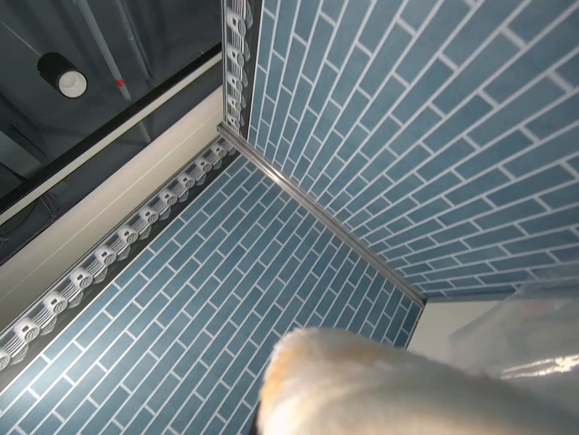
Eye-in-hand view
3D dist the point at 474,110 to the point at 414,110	9 centimetres
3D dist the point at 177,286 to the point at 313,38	68 centimetres
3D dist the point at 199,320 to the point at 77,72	154 centimetres
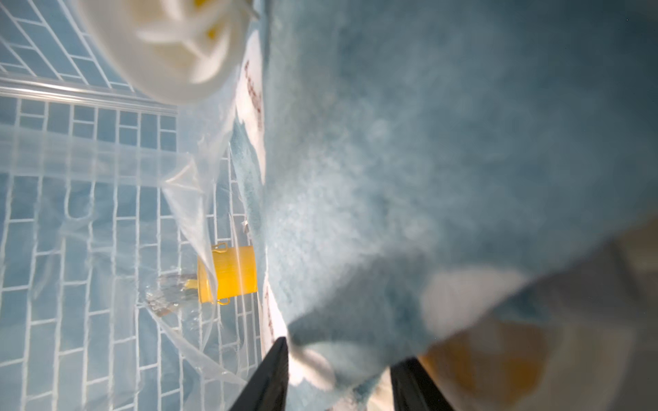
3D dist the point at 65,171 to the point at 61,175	1 centimetre
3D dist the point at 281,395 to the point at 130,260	62 centimetres
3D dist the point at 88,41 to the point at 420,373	70 centimetres
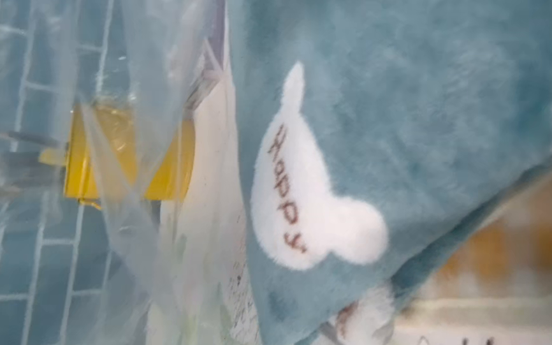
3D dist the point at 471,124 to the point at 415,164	2 centimetres
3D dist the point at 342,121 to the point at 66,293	61 centimetres
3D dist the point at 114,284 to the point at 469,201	64 centimetres
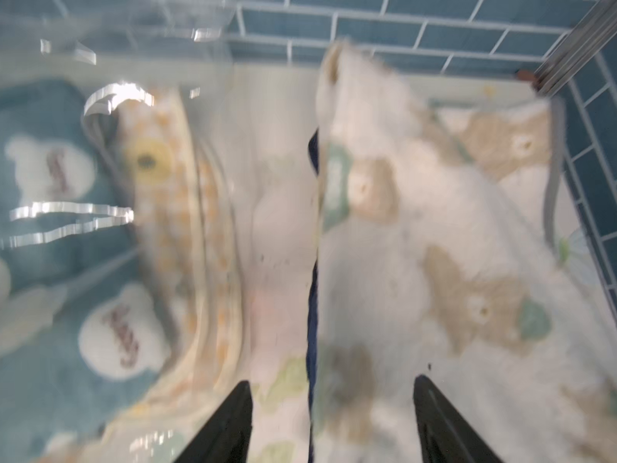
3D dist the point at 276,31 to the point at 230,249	28 centimetres
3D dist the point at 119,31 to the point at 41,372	38 centimetres
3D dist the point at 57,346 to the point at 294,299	18 centimetres
